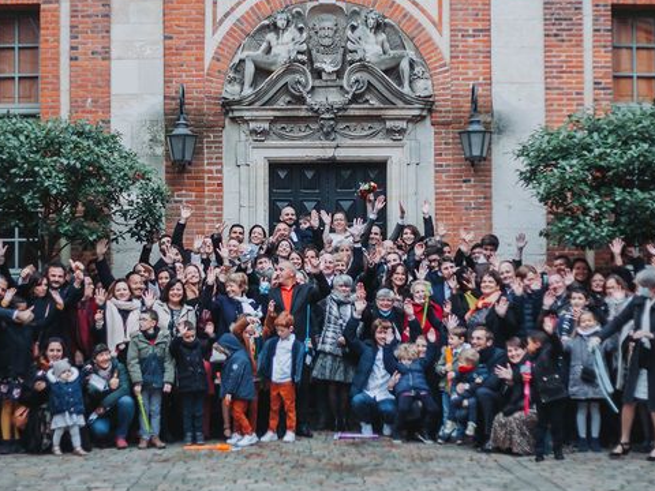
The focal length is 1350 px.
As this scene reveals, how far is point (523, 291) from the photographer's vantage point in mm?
14205

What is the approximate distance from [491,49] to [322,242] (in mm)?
3999

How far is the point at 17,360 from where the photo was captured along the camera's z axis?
13511mm

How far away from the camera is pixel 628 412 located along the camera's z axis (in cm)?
1317

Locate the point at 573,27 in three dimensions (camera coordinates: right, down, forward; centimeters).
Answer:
(337, -298, 1847)

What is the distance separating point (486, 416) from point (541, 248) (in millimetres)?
5300

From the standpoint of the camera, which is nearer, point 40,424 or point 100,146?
point 40,424

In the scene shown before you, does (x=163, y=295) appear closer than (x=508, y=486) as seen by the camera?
No

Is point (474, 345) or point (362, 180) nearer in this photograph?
point (474, 345)

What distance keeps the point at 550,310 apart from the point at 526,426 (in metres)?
1.45

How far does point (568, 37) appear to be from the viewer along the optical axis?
1846cm

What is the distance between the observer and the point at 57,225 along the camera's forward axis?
629 inches

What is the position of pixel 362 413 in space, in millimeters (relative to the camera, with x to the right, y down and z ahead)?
(359, 1736, 13984)

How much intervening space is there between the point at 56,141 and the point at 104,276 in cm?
169

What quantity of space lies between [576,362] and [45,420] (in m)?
5.28

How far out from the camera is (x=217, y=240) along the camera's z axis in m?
16.3

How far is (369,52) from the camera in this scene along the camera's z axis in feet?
59.8

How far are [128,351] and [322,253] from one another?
266 centimetres

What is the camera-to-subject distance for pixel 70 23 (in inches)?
722

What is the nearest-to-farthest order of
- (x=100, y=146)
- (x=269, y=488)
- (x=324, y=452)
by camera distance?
(x=269, y=488), (x=324, y=452), (x=100, y=146)

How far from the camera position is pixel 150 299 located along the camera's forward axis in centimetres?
1436

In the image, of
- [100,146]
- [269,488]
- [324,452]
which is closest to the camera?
[269,488]

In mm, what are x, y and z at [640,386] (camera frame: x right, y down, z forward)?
(3038, 1370, 13146)
